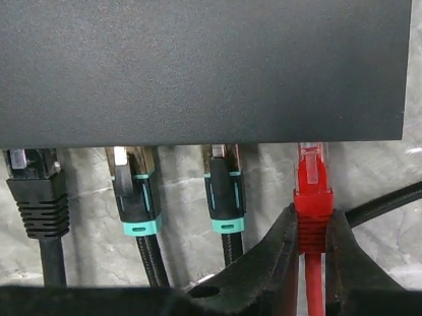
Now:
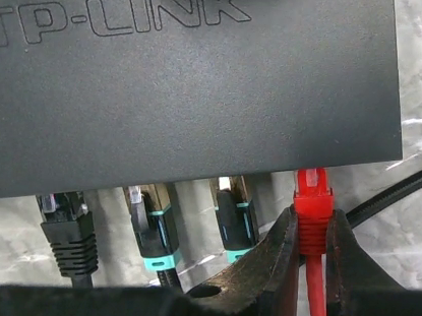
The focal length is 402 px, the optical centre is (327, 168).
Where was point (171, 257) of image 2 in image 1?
moved
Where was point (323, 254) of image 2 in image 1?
on the gripper
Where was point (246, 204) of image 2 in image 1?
moved
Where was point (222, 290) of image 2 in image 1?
on the gripper
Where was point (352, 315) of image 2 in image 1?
on the gripper
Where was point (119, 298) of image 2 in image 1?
on the gripper
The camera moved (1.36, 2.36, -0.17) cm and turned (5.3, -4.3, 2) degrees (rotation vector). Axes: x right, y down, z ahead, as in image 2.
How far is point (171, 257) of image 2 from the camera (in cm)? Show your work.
Match in image 1: it moved, so can't triangulate
Estimated depth ≈ 14.5 cm
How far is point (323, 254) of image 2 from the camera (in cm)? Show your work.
Match in image 1: it moves with the camera, so can't triangulate
Estimated depth ≈ 9.8 cm
